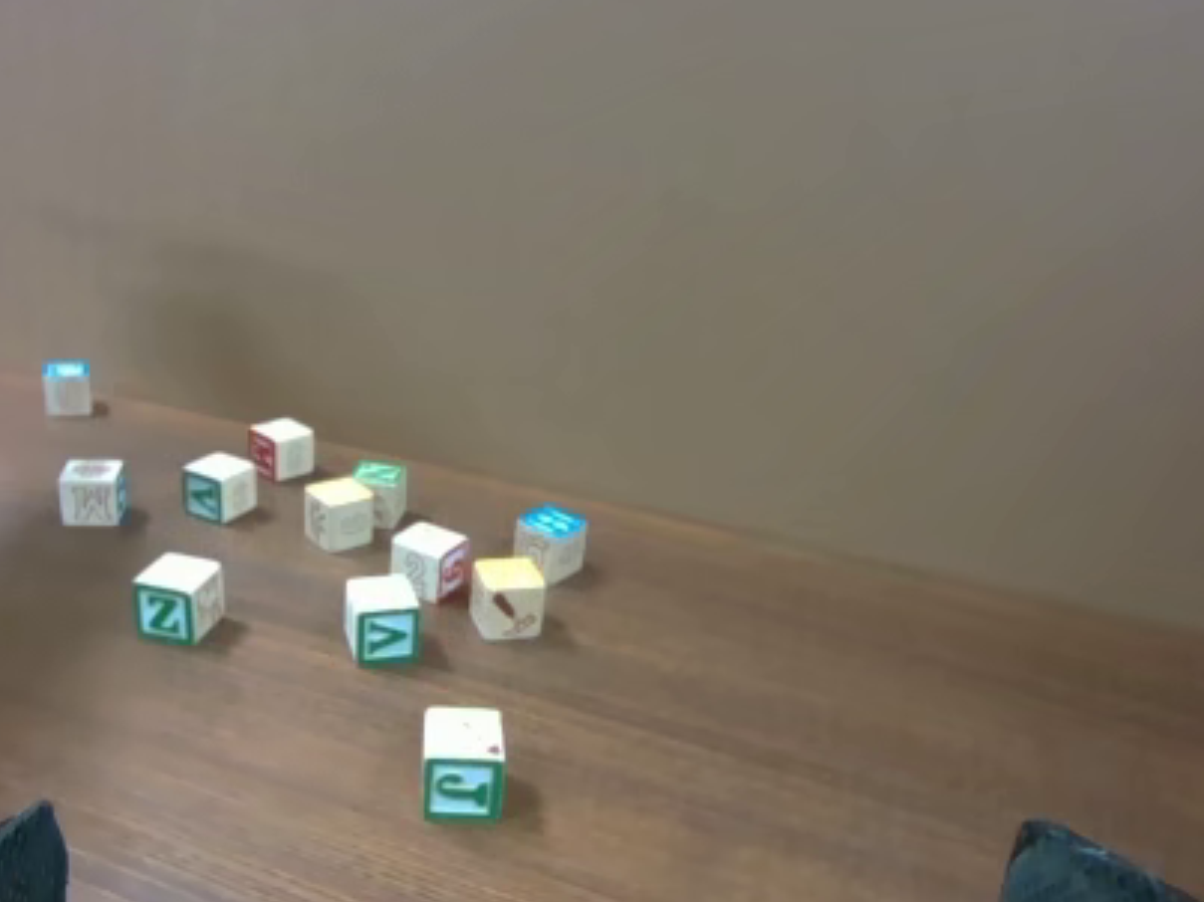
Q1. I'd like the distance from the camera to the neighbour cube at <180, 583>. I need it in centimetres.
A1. 44 centimetres

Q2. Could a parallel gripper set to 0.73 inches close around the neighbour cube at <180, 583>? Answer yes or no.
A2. no

